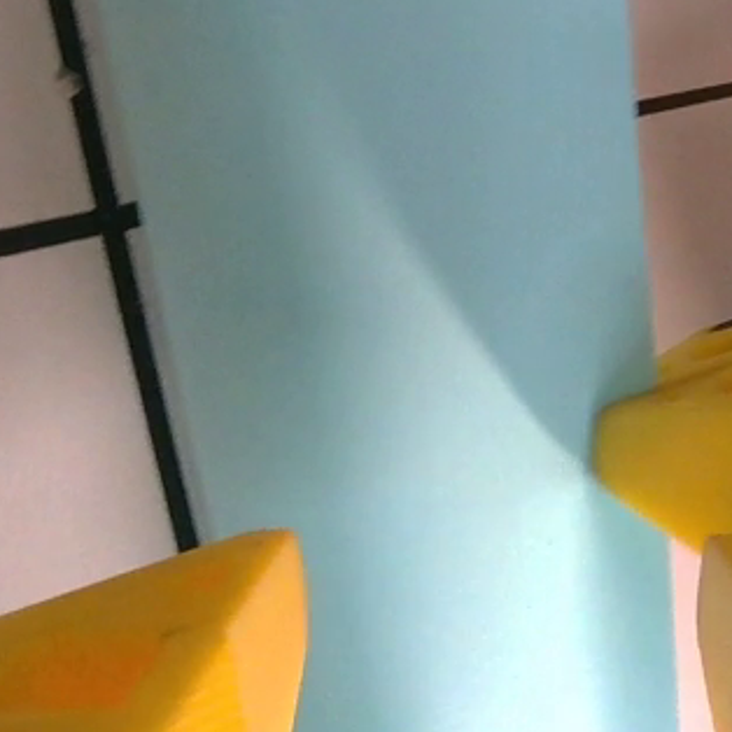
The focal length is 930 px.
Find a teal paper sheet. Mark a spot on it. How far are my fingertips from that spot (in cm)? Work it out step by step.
Where the fingertips would meet: at (499, 578), depth ≈ 9.4 cm
Teal paper sheet: at (507, 604), depth ≈ 16.8 cm
Forward = object depth − fingertip depth = 16.8 − 9.4 = 7.4 cm
Right of the fingertips ≈ 0.3 cm
Down from the fingertips ≈ 3.2 cm
Distance = √(forward² + right² + down²) = √(7.4² + 0.3² + 3.2²) = 8.1 cm
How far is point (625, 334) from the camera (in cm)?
17.2
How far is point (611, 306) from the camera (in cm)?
17.0
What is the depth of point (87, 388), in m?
0.14
